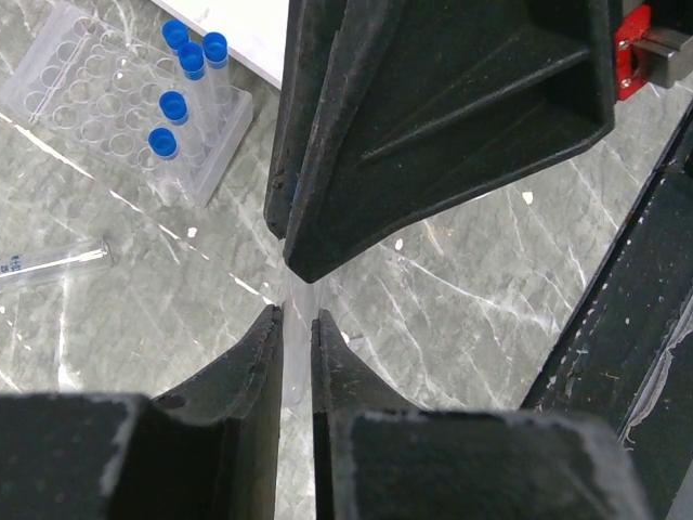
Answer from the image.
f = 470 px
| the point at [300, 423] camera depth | 30.5 cm |
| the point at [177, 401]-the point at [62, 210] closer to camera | The point at [177, 401] |
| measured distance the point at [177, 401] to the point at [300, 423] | 24.5 cm |
